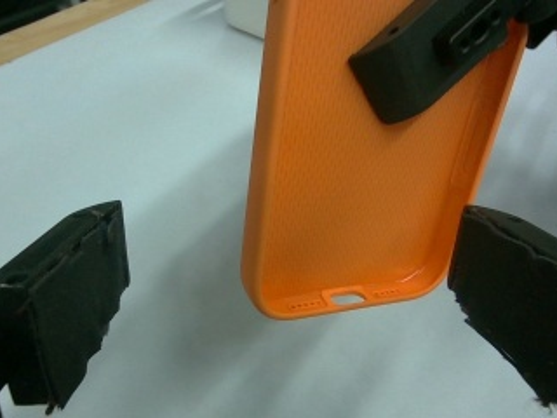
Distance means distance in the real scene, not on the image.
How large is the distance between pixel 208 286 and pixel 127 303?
0.146 feet

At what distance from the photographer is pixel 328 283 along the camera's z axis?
0.134 m

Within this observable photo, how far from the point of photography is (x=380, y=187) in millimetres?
127

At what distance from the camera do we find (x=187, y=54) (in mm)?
360

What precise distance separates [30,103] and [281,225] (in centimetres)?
29.4

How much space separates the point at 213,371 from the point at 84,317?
0.132 m

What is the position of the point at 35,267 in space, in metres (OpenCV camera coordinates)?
(-0.039, 0.009, 0.058)

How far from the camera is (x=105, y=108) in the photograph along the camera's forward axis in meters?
0.303

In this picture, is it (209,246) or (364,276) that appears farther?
(209,246)

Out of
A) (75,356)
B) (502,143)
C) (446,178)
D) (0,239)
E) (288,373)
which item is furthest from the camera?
(502,143)

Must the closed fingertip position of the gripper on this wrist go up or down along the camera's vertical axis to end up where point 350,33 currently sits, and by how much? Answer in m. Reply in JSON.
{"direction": "up", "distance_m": 0.054}

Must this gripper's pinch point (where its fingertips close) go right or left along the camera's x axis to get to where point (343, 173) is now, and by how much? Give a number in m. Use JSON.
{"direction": "right", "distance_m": 0.018}

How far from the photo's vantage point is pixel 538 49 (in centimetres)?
40.0

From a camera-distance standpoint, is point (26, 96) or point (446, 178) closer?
point (446, 178)

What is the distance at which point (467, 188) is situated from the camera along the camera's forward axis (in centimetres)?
13.6

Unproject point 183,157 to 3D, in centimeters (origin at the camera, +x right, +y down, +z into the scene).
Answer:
(-7.0, -3.8, 27.4)

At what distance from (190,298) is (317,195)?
12.0cm

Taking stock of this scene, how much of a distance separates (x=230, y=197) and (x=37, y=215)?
125mm

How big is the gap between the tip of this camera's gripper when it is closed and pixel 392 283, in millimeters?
56

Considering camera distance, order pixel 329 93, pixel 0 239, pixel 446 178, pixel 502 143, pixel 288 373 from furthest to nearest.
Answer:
pixel 502 143 → pixel 0 239 → pixel 288 373 → pixel 446 178 → pixel 329 93

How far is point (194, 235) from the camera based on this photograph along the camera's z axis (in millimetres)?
233

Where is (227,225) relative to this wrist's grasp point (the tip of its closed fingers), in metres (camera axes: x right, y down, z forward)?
(-0.035, 0.003, 0.126)

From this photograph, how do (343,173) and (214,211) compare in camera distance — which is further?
(214,211)

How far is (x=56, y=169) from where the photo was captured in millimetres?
259

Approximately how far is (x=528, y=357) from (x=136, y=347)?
175 mm

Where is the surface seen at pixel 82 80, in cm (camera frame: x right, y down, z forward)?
(-17.5, -11.4, 32.5)

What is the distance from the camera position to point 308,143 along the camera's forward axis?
0.110 m
